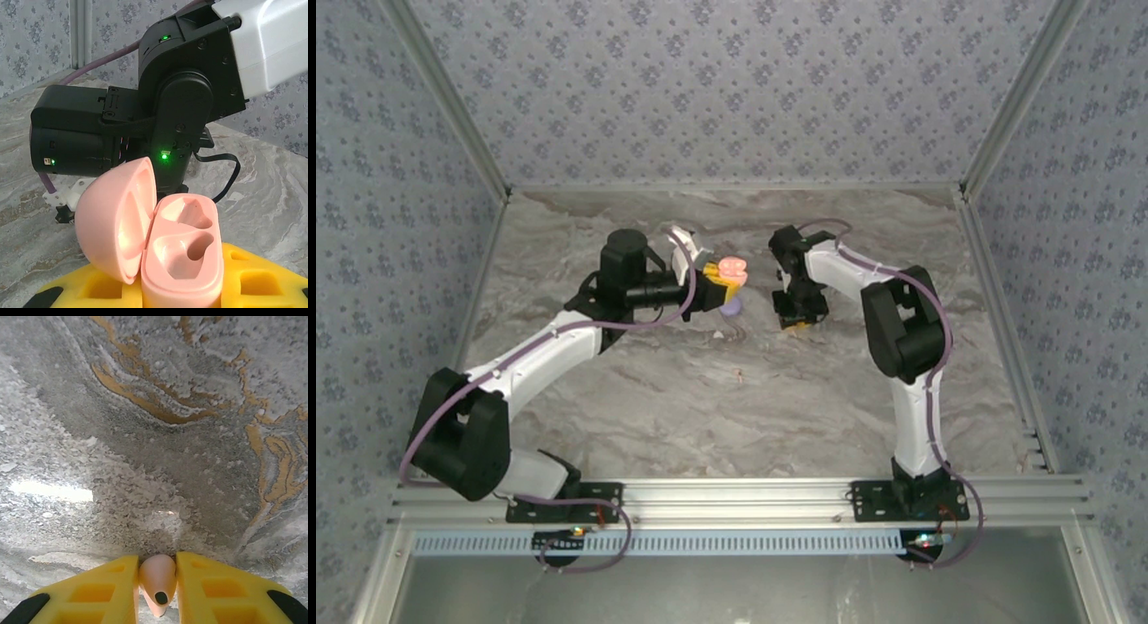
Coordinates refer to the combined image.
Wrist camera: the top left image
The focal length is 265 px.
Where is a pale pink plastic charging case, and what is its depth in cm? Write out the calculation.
Position in the image: (181, 245)
Edges: (78, 240), (221, 240)
Apparent size = 221 - 78 = 143 px
Physical size ≈ 3.8 cm
Distance = focal length * physical size / apparent size = 265 * 3.8 / 143 = 7.0 cm
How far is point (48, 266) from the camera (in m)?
0.314
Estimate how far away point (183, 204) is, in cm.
9.4
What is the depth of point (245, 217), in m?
0.446
